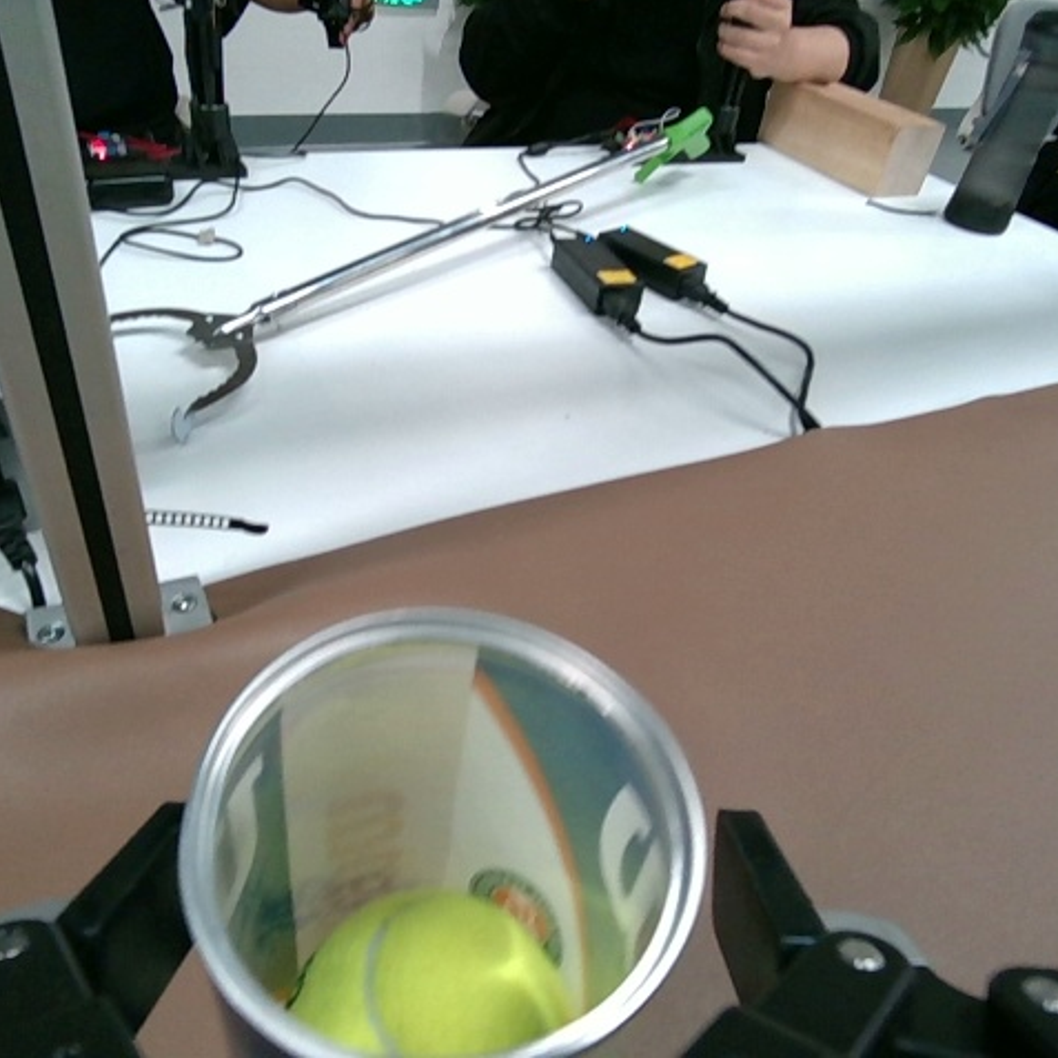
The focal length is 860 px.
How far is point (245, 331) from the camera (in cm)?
62.2
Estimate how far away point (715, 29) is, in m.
1.131
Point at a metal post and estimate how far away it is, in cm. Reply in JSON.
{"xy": [23, 329], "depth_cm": 28.7}
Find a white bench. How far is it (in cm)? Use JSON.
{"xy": [533, 371], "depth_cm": 65.6}
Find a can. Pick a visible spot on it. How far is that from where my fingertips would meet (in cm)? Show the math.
Where the fingertips would meet: at (462, 860), depth ~ 16.4 cm
Can: at (444, 759), depth ~ 17.4 cm
Forward = object depth - fingertip depth = 17.4 - 16.4 = 1.0 cm
Right of the fingertips ~ -0.4 cm
Down from the fingertips ~ -1.7 cm
Straight-line distance = sqrt(forward**2 + right**2 + down**2) = sqrt(1.0**2 + (-0.4)**2 + (-1.7)**2) = 2.0 cm
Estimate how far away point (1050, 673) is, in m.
0.455
